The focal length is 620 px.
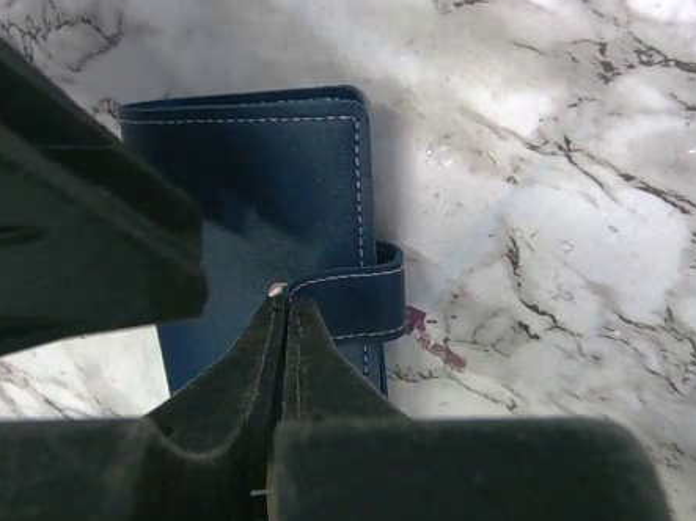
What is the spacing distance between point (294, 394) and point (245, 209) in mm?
80

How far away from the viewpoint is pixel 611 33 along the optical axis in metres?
0.14

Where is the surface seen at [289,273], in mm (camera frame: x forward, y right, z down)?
(162, -15, 3)

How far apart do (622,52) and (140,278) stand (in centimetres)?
11.4

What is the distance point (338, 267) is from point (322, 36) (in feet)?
0.20

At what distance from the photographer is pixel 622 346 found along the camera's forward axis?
0.16m

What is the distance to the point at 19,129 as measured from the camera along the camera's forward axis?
0.13 m

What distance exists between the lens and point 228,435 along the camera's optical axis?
0.230ft

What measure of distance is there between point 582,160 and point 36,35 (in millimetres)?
170

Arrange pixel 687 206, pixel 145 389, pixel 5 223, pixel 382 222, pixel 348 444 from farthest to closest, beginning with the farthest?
pixel 145 389 → pixel 382 222 → pixel 687 206 → pixel 5 223 → pixel 348 444

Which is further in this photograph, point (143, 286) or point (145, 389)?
point (145, 389)

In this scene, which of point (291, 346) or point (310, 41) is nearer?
point (291, 346)

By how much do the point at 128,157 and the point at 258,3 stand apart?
5.7 centimetres

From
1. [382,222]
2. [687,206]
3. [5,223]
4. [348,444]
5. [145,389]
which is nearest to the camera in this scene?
[348,444]

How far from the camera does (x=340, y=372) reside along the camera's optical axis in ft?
0.32

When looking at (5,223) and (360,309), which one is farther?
(360,309)

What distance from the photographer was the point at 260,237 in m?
0.16

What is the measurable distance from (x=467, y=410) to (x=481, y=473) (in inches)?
6.18

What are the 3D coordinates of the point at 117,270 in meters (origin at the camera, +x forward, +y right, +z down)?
(0.118, -0.045, 0.002)

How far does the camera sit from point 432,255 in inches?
6.65

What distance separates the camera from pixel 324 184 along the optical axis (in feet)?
0.50

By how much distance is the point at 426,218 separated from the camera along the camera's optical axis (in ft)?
0.54

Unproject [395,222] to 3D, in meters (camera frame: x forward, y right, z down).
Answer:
(0.169, 0.013, -0.011)
